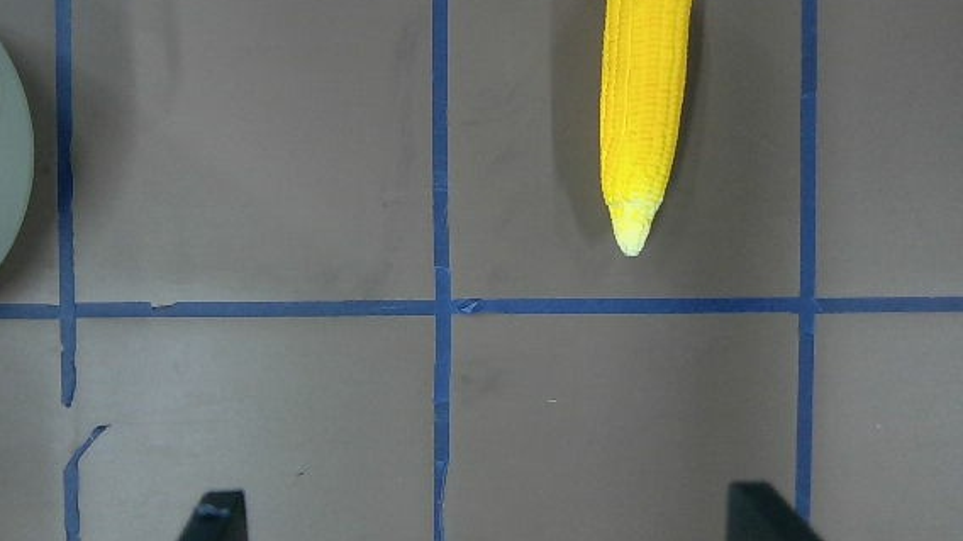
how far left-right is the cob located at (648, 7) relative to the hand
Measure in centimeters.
right by 12
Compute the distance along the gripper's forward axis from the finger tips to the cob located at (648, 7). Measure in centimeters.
32
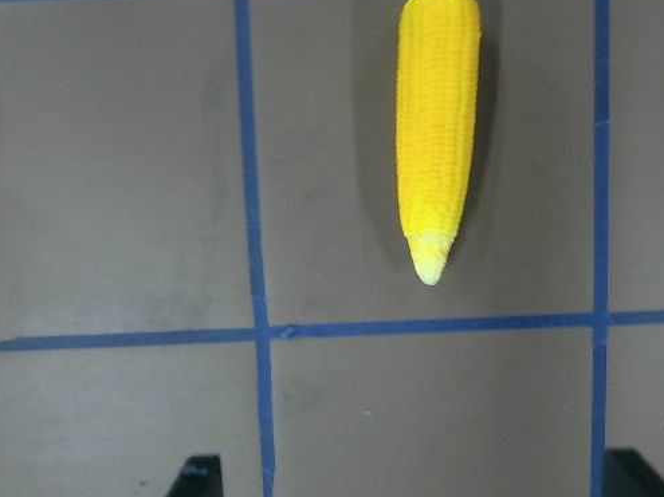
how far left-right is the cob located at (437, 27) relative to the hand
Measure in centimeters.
right by 3
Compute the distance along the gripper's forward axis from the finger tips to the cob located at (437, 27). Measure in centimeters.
22
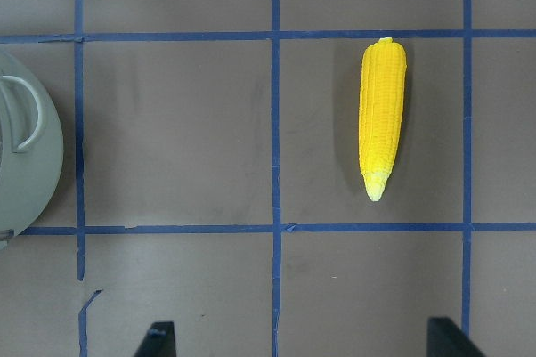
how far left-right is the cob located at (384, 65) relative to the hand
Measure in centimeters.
right by 11
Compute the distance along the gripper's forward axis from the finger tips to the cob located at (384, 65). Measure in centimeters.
32
